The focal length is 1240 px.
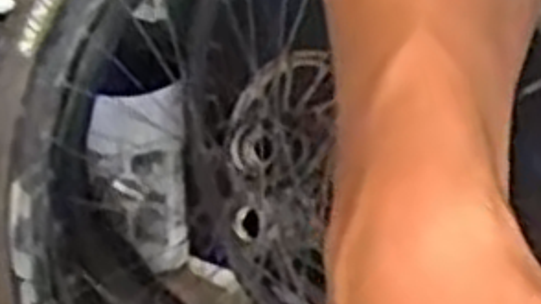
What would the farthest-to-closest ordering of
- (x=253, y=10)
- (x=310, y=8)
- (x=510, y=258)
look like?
(x=253, y=10)
(x=310, y=8)
(x=510, y=258)

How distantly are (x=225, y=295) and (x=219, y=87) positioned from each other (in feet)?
1.125

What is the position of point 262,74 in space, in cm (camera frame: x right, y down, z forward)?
(-0.7, -7.0, 112.0)

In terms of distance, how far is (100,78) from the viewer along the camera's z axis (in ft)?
4.072

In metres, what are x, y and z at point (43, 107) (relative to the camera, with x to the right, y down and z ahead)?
(-0.214, -0.042, 1.170)

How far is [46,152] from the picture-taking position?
118.5cm

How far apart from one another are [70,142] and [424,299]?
3.219ft

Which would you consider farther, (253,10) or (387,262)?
(253,10)

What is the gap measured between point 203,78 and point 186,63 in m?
0.021

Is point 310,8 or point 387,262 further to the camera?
point 310,8

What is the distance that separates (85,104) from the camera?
4.106ft

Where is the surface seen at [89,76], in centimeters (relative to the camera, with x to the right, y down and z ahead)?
(-17.9, -7.5, 122.5)

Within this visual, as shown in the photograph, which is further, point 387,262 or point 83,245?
point 83,245

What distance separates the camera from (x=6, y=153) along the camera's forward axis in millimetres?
1160

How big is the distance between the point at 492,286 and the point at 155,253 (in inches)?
48.94

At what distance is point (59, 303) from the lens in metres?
1.172

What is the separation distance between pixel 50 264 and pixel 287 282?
28.1cm

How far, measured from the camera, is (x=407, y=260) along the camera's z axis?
0.309 metres

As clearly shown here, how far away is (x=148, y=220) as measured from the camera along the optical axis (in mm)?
1460

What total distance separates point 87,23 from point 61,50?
0.116ft

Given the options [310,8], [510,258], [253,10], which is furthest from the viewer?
[253,10]

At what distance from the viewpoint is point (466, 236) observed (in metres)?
0.308

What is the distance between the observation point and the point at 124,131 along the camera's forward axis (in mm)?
1314
